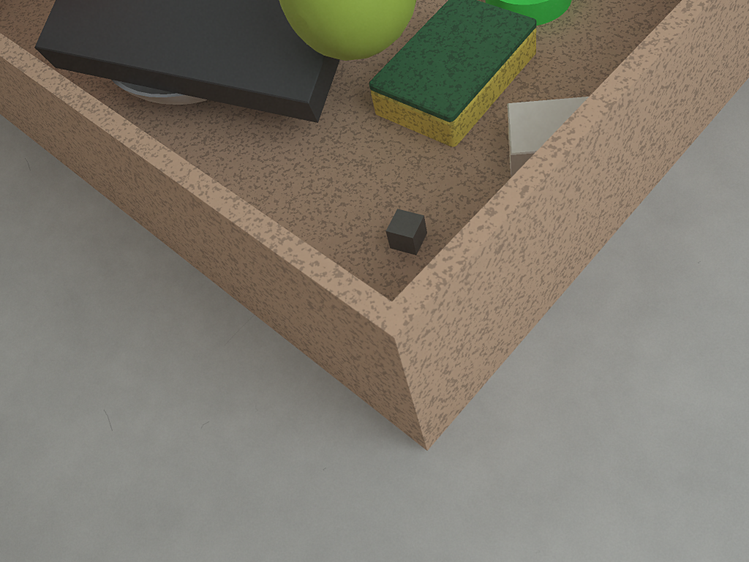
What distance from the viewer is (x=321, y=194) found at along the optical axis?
49.8 cm

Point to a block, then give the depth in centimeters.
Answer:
(407, 231), 44.7 centimeters

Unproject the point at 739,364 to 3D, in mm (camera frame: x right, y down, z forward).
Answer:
(187, 43, 391)

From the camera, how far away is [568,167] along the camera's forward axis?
1.116 ft

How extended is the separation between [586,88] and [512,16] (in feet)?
0.234

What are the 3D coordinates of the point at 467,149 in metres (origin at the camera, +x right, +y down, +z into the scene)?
(0.061, -0.086, 0.498)

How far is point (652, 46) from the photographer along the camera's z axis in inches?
14.09

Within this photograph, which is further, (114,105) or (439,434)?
(114,105)

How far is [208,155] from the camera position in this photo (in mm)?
535

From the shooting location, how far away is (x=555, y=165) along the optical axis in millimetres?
328

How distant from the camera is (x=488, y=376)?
0.406 metres

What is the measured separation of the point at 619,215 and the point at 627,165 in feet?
0.140

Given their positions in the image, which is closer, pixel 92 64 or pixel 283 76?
pixel 283 76

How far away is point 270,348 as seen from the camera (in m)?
0.442

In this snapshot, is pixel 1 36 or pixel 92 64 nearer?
pixel 1 36

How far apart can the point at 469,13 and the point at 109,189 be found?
0.273 m

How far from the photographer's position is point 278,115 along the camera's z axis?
54.6 centimetres

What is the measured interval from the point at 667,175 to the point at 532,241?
0.160m
